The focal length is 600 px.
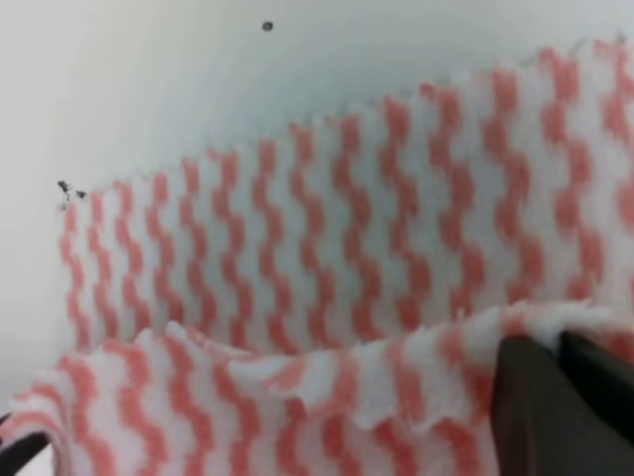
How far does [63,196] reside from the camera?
23.3 centimetres

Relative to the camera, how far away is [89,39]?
9.14 inches

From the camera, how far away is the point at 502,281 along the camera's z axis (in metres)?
0.162

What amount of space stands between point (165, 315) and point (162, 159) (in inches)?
2.18

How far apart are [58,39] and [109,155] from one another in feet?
0.182

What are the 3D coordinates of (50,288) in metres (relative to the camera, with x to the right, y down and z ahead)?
(-0.098, 0.012, 0.232)

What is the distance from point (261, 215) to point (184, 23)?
78mm

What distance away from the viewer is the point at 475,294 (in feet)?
0.540

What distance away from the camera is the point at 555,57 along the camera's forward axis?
0.528 ft

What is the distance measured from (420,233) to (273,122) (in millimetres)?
62

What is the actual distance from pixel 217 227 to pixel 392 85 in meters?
0.071

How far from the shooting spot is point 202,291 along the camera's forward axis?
0.654 ft

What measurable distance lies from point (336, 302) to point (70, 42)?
150mm

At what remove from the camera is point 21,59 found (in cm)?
24.7

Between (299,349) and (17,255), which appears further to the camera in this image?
(17,255)

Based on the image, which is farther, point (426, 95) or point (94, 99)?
point (94, 99)

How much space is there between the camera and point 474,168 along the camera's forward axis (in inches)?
6.55

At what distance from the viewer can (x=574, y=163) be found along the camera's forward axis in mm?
156

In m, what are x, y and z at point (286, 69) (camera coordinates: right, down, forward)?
(-0.006, -0.060, 0.195)

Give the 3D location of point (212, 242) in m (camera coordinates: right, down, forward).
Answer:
(-0.031, -0.004, 0.199)
